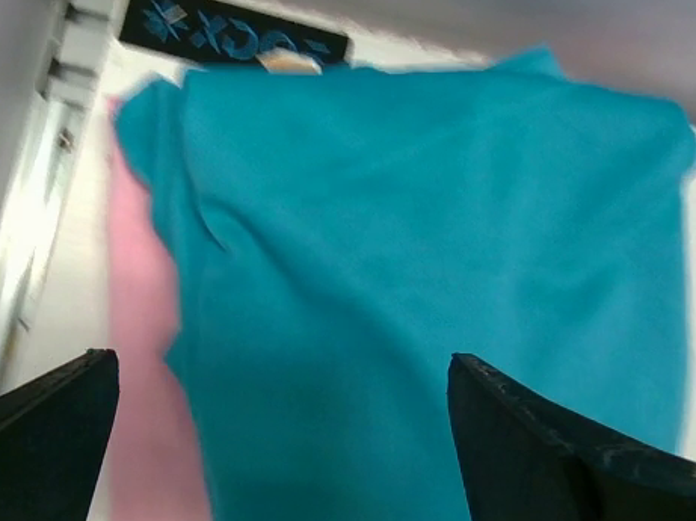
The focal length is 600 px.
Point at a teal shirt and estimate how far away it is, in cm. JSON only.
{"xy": [434, 293], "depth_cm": 25.2}
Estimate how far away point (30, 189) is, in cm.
28.4
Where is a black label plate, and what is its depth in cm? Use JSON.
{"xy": [234, 38], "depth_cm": 28.0}
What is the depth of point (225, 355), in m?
0.247
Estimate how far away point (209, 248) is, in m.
0.250
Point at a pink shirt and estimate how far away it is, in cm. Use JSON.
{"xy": [147, 384], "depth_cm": 26.8}
